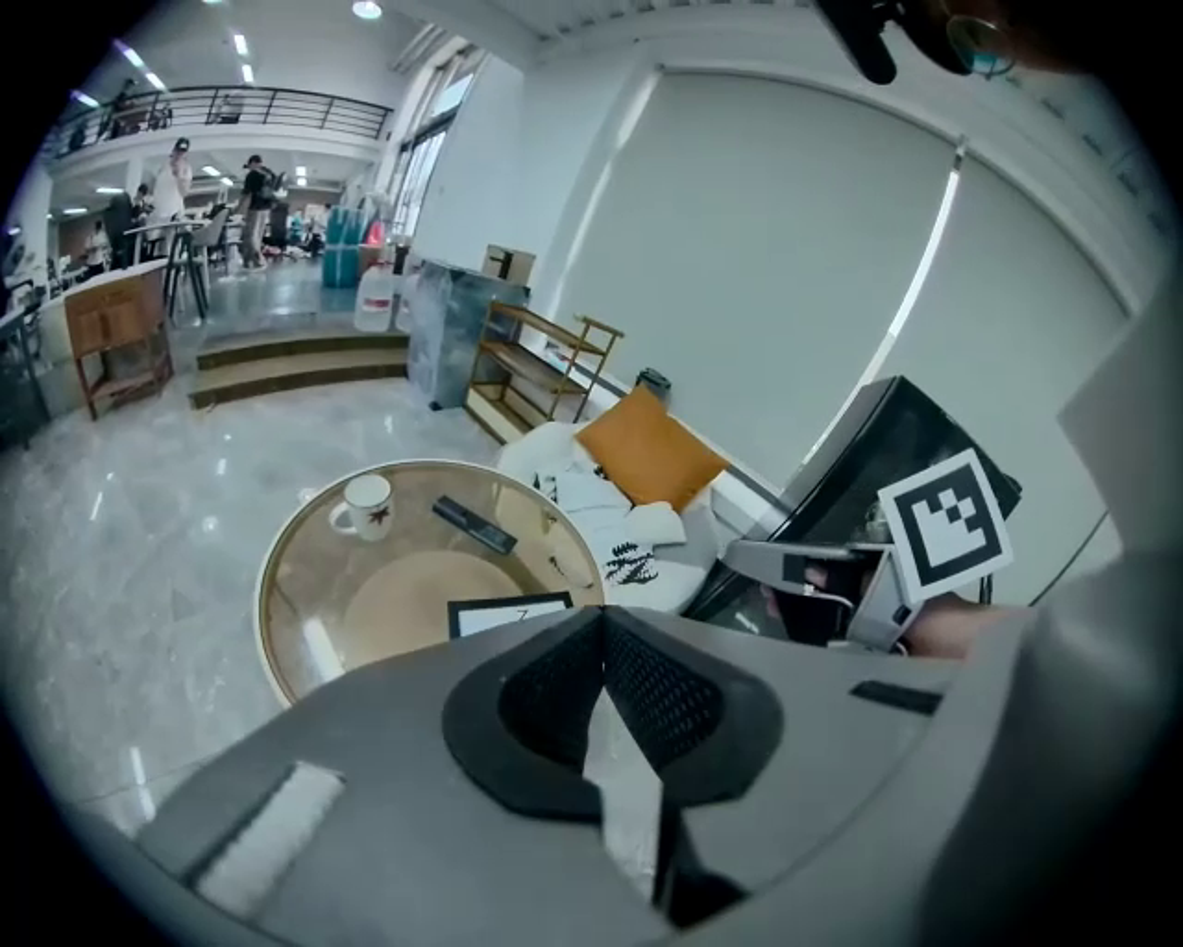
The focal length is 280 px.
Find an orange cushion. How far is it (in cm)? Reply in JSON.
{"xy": [642, 448], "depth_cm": 111.7}
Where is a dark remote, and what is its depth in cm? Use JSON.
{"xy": [463, 518], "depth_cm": 49.6}
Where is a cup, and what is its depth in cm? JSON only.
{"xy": [366, 511], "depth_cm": 34.6}
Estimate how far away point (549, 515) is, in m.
0.642
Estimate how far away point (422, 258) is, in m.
1.869
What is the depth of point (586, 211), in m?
1.356
